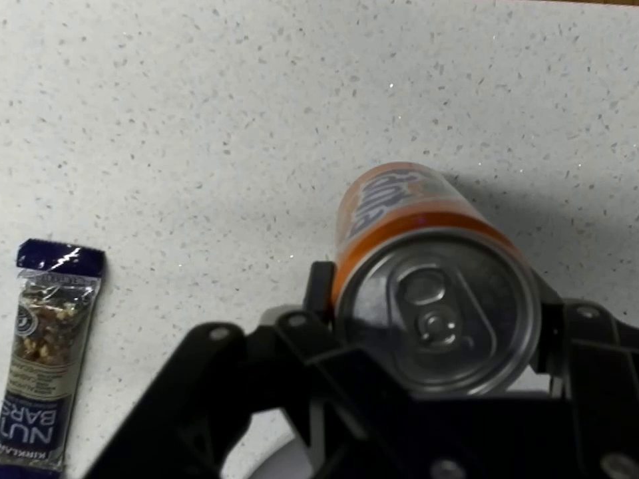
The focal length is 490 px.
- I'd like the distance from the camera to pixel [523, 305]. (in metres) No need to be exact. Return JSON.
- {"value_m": 0.13}
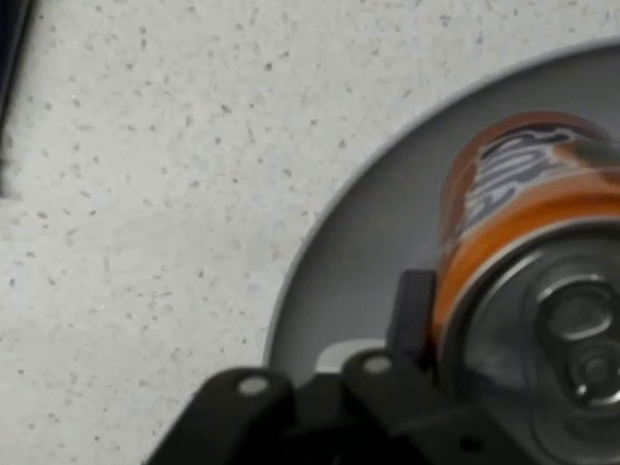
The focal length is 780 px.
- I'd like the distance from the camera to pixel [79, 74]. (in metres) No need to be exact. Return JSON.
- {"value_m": 0.26}
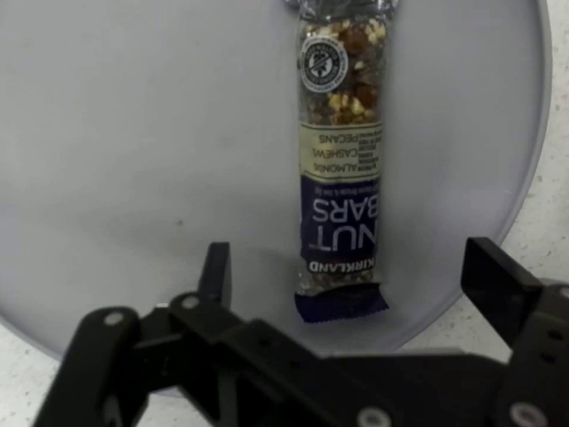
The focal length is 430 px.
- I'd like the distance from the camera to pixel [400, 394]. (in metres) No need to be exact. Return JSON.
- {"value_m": 0.09}
